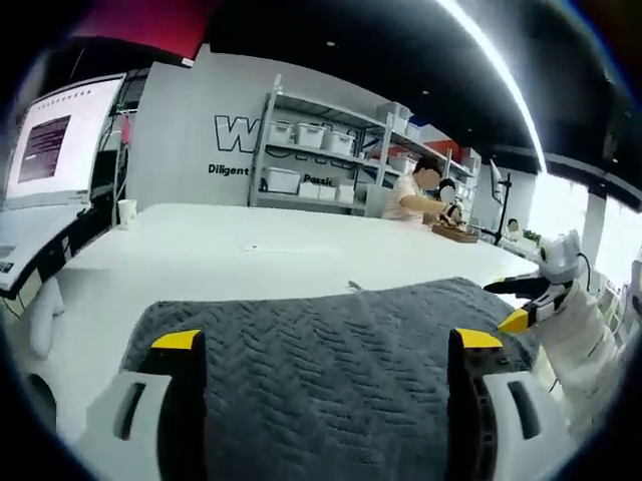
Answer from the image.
What's the z-distance of the spot at pixel 457,275 from the camera?
[A] 0.058 m
[B] 0.243 m
[C] 0.499 m
[D] 0.119 m
=> C
From the camera's viewpoint, is the spot at pixel 142,224 closer in than the spot at pixel 181,374?
[A] Yes
[B] No
=> B
Say which is nearer to the lens: the spot at pixel 424,323 or the spot at pixel 396,372.
[A] the spot at pixel 424,323
[B] the spot at pixel 396,372
=> B
How far from the camera would you say the spot at pixel 178,283 is?
[A] 0.270 m
[B] 0.141 m
[C] 0.517 m
[D] 0.074 m
=> A
Straight-line distance, the spot at pixel 181,374 to the spot at pixel 396,372?
[A] 0.152 m
[B] 0.322 m
[C] 0.469 m
[D] 0.221 m
=> D
For this image, determine the depth of the spot at pixel 273,409.
[A] 0.384 m
[B] 0.273 m
[C] 0.139 m
[D] 0.195 m
=> C
